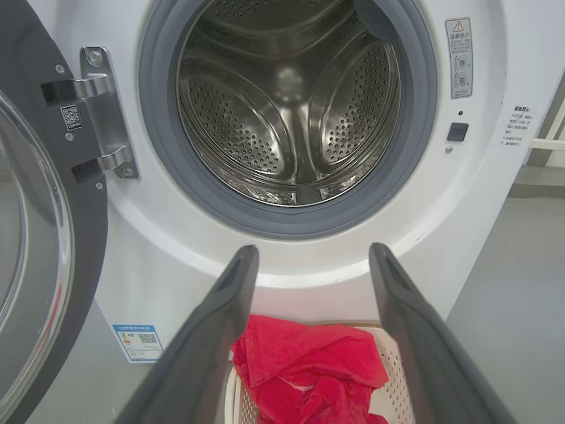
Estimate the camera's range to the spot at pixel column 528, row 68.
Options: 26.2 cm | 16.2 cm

26.2 cm

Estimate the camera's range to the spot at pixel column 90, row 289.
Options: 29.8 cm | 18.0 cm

29.8 cm

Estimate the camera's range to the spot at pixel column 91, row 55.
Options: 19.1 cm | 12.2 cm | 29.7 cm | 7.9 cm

29.7 cm

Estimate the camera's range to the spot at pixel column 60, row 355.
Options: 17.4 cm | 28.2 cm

28.2 cm

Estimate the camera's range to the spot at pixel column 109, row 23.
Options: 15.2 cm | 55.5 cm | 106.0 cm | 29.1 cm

29.1 cm

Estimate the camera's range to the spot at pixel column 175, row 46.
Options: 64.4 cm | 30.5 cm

30.5 cm

